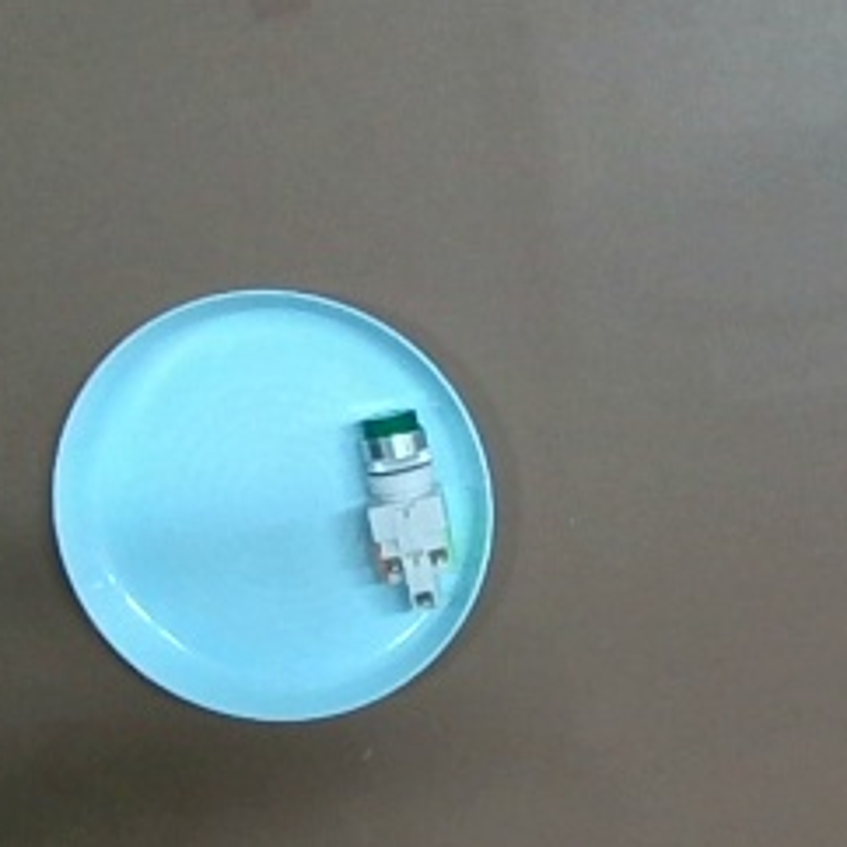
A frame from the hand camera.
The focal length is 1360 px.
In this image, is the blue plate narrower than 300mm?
Yes.
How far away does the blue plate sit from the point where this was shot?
576mm.
